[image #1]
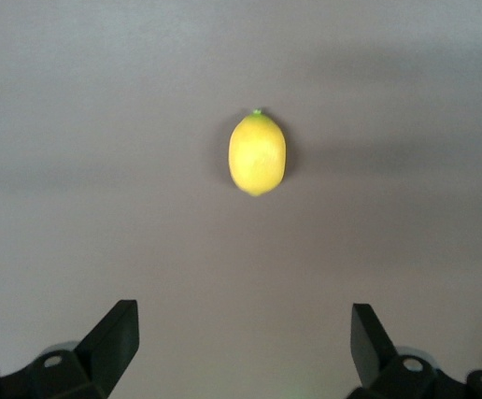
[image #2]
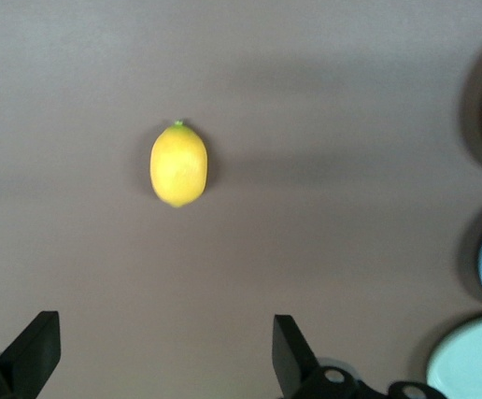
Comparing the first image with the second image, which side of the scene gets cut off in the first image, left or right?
right
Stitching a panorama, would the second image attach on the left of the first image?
no
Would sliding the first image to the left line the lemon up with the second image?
yes
